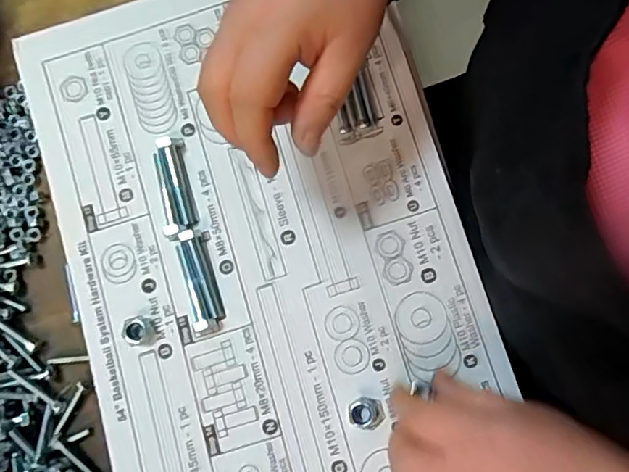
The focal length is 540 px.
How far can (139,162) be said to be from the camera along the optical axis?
35.0 cm

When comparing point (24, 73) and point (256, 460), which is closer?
point (256, 460)

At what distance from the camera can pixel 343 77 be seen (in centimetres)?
24.1

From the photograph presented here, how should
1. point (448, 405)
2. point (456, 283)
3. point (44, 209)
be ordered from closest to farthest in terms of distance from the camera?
point (448, 405)
point (456, 283)
point (44, 209)

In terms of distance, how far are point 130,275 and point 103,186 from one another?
0.060 m

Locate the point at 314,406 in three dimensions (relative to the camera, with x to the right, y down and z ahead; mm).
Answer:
(0, 99, 313)

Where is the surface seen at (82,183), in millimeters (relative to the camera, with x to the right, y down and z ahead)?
(-147, -34, 354)

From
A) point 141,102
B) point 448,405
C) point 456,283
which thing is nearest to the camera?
point 448,405

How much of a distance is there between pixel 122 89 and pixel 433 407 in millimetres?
274

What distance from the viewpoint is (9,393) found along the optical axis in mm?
368

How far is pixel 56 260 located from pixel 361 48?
272 mm

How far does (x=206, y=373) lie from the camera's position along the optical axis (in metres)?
0.326

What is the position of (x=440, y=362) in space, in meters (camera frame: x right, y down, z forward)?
(0.073, 0.073, 0.304)

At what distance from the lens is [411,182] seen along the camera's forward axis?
1.062ft

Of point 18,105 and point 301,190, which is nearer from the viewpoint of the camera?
point 301,190

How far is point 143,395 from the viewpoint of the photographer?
32.9 cm

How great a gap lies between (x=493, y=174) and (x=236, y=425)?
0.672 feet

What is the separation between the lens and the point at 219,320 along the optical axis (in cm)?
32.7

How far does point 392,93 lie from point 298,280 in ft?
0.426

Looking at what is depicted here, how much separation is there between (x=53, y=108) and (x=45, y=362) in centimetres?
17.1

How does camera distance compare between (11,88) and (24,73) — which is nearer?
(24,73)

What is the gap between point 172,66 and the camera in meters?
0.354

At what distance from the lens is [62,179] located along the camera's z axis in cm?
35.8
